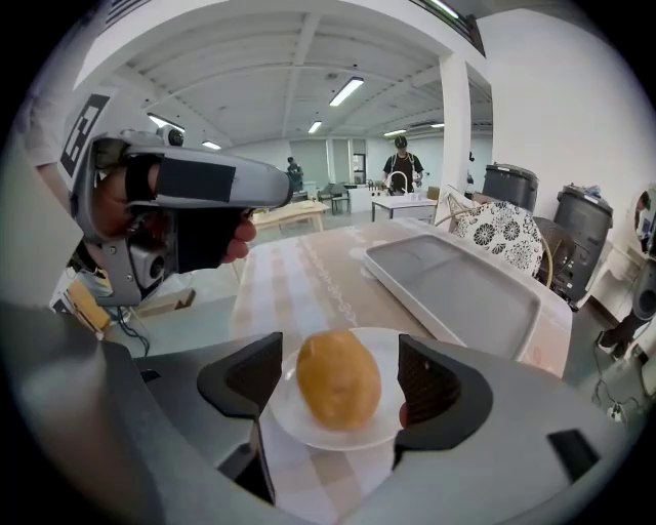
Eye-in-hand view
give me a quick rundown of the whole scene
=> A gripper is reaching over a table with a checkered cloth, where a yellowish-brown potato-like item sits on a white plate beside a grey rectangular tray. A hand holds another gripper-like device on the left. Behind is a bright white room with more tables, a person in dark clothes and two large dark bins on the right.
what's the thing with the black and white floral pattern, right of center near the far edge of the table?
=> Looks like a patterned fabric bag
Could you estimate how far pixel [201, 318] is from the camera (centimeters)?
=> 134 centimeters
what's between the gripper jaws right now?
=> A potato-like, yellowish-brown object
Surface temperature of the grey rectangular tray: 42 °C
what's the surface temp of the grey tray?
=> The grey tray's surface is at 42 °C.
